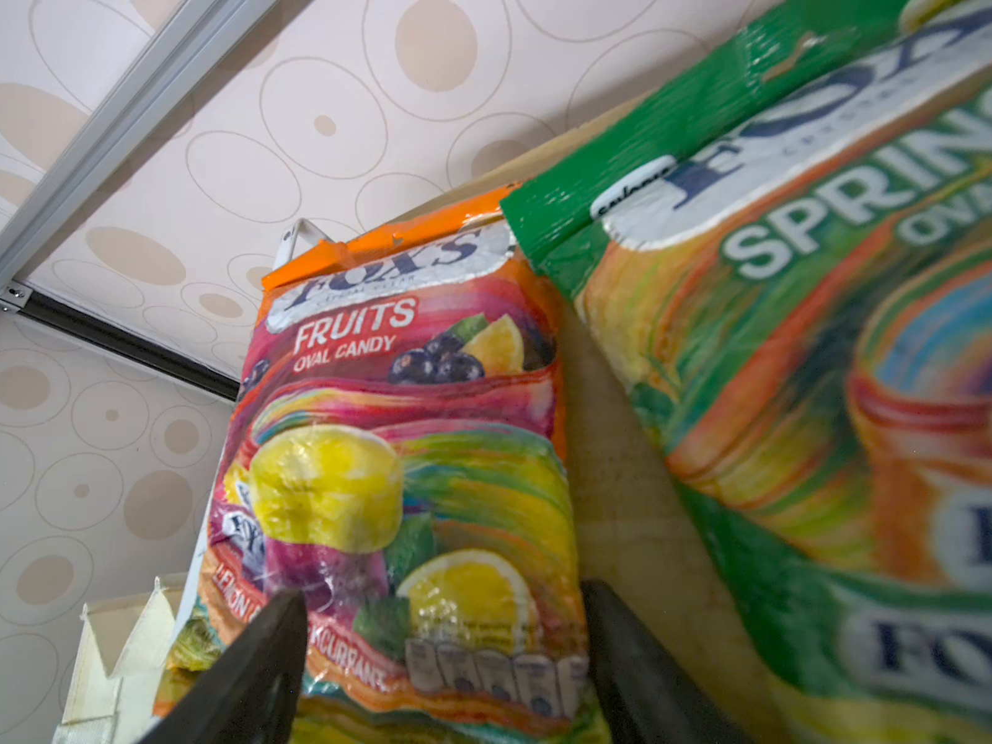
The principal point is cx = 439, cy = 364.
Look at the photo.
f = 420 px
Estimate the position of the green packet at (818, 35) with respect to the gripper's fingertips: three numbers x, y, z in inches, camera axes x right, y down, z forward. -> [3.2, -4.6, -0.2]
